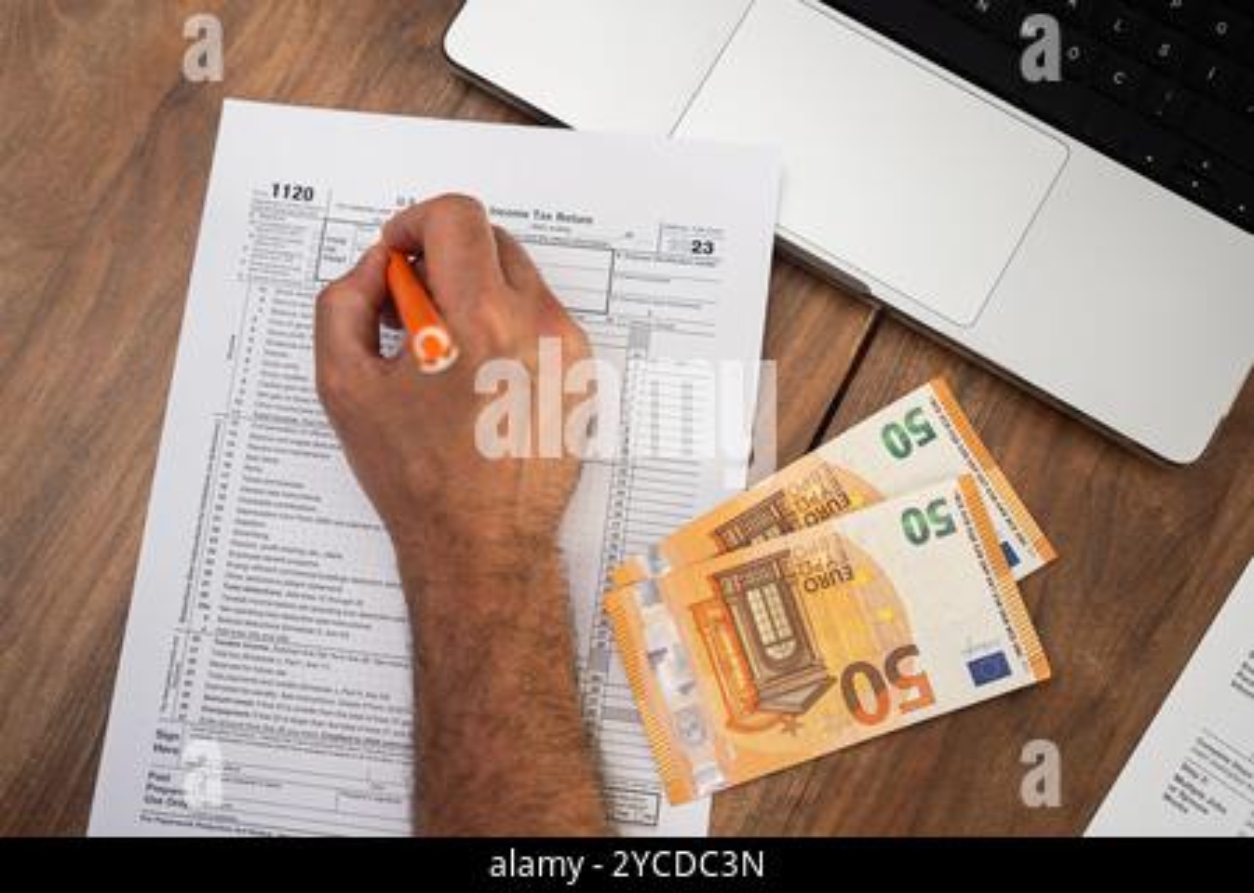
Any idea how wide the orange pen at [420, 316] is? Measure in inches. 0.5 inches
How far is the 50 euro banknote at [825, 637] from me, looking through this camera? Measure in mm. 752 millimeters
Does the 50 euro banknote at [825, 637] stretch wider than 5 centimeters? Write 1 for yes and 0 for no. 1
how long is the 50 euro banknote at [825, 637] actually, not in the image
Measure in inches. 5.6 inches
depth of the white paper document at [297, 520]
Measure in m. 0.769 meters
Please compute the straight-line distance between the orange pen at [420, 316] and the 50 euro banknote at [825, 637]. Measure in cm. 18.5 centimeters
